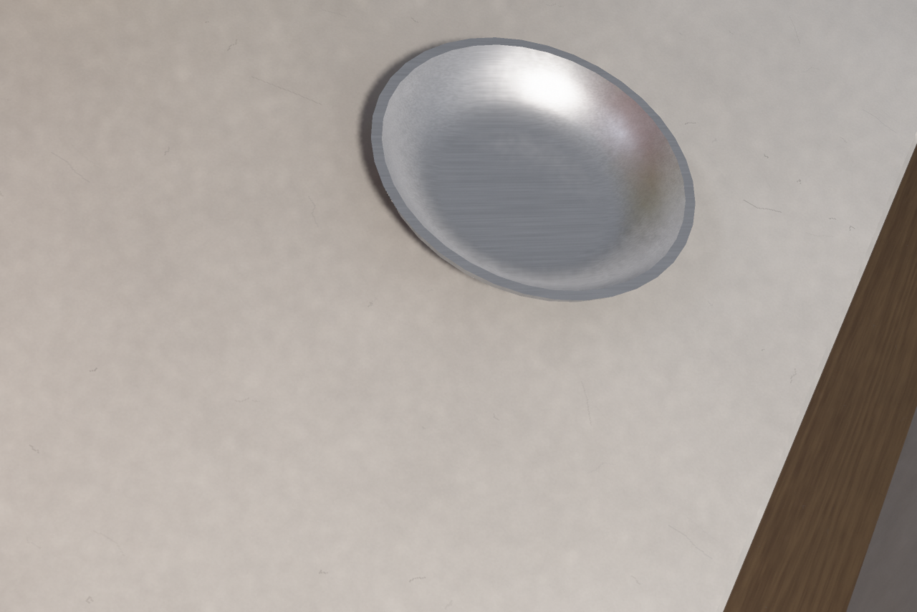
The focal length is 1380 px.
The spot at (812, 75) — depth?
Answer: 47.0 cm.
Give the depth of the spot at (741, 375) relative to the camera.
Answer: 38.6 cm.
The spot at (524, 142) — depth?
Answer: 40.9 cm.
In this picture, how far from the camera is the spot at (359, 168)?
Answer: 39.1 cm.
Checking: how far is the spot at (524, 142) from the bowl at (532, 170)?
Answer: 1.1 cm.
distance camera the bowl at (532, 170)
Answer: 40.4 cm.
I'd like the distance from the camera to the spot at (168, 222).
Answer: 36.3 cm.
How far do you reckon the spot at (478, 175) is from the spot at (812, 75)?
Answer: 14.2 cm.
